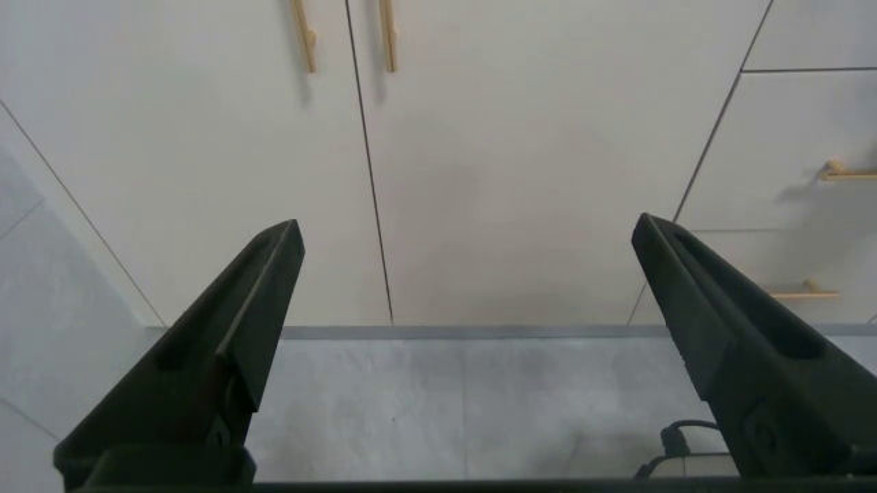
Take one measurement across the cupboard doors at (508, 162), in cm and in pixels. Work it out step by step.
Actual span ≈ 38.5 cm
Opposite edges: (374, 162), (694, 162)
Span in pixels = 694 - 374 = 320 px
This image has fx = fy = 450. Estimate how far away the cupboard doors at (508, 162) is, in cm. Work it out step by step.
Distance = focal length · actual span / span in pixels = 450 · 38.5 / 320 = 54.1 cm
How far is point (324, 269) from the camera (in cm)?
64.9
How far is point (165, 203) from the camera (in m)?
0.564
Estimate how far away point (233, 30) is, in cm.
42.6
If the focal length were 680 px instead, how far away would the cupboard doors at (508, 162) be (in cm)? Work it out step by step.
Distance = focal length · actual span / span in pixels = 680 · 38.5 / 320 = 81.8 cm
